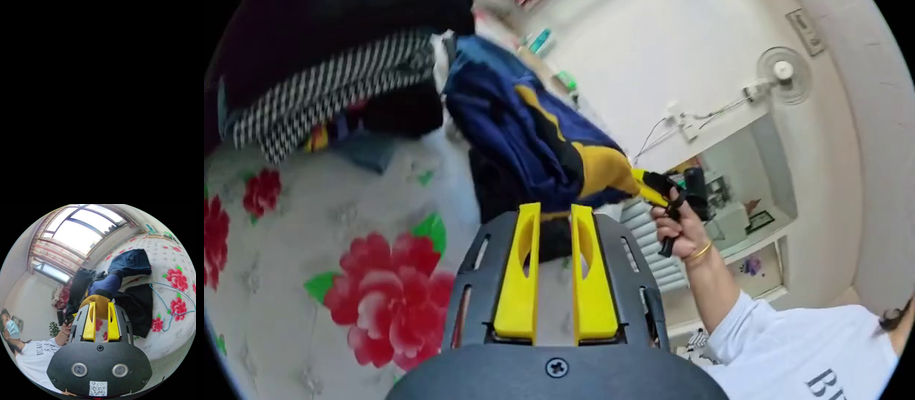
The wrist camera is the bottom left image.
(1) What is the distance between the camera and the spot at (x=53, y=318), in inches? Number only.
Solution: 49.5
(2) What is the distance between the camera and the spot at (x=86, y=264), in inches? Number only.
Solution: 55.4
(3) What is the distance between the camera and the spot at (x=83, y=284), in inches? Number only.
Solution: 20.5
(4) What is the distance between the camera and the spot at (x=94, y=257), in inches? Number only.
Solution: 50.6
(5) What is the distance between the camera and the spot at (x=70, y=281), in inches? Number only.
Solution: 62.3
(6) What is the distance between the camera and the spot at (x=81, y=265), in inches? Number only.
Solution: 55.5
